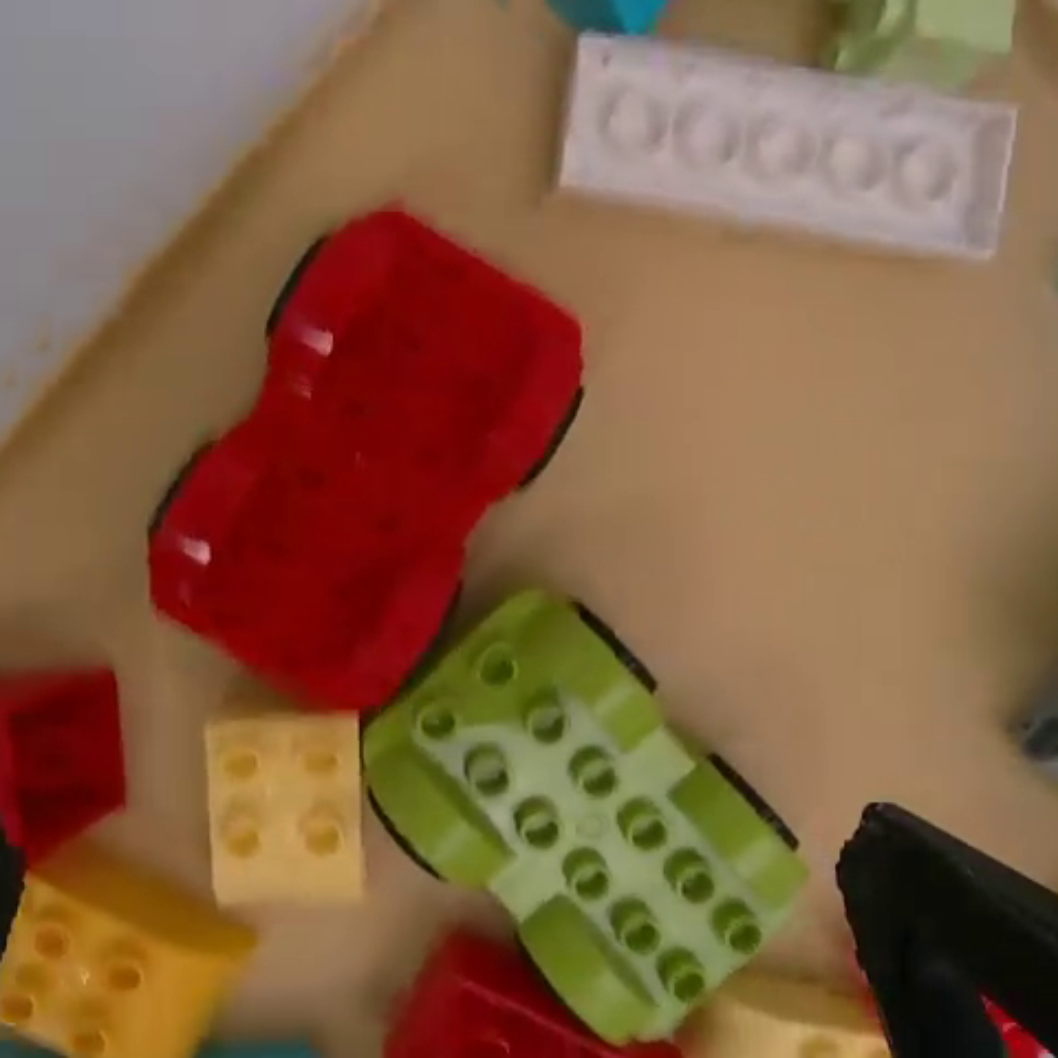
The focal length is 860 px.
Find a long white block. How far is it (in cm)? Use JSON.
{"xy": [783, 144], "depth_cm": 18.2}
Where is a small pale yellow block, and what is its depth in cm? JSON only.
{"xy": [285, 805], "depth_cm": 18.5}
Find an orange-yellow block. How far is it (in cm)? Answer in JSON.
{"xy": [115, 962], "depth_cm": 18.4}
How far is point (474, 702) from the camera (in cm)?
18.1
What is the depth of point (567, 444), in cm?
19.9
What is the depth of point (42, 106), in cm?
19.0
